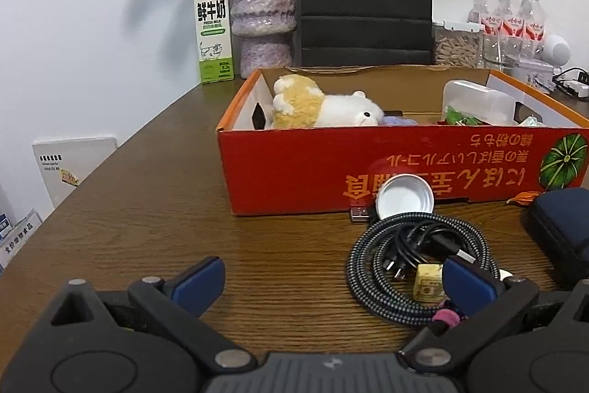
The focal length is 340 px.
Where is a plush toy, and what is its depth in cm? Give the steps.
Location: (323, 106)
Endpoints: (273, 101), (371, 101)
Span in pixels = 371 − 273 = 98 px
Actual span ≈ 11.0 cm
Depth = focal length × actual span ÷ span in pixels = 340 × 11.0 ÷ 98 = 38.2 cm
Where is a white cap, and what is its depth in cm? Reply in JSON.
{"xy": [404, 196], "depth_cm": 24.6}
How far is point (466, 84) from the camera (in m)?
0.374
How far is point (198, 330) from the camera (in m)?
0.068
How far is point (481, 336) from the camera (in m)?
0.066
